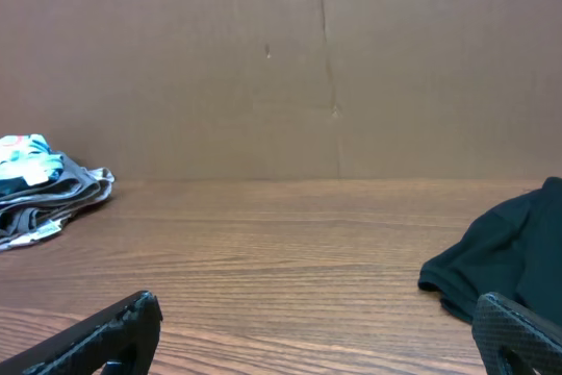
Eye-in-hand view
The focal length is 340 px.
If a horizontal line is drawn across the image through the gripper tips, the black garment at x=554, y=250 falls above it.
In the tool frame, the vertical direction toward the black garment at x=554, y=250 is down.
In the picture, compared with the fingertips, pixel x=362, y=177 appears higher.
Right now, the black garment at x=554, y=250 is 38.1cm from the gripper tips.
